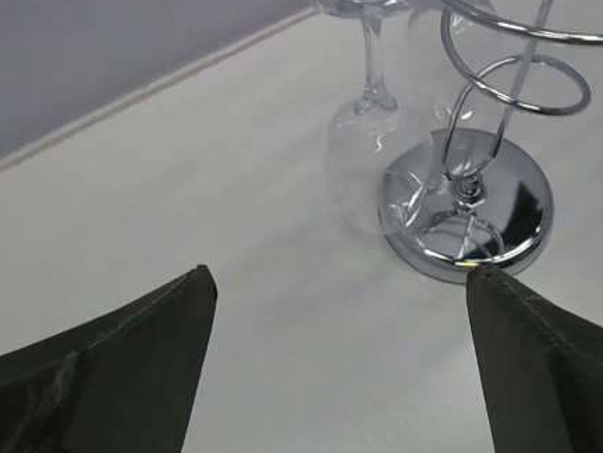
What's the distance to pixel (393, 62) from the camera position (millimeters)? 551 mm
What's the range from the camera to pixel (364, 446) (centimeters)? 36.9 cm
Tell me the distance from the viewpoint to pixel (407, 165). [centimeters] 45.5 cm
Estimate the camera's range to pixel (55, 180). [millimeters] 511 mm
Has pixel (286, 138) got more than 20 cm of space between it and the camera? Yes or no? yes
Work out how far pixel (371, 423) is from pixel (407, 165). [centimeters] 20.8 cm
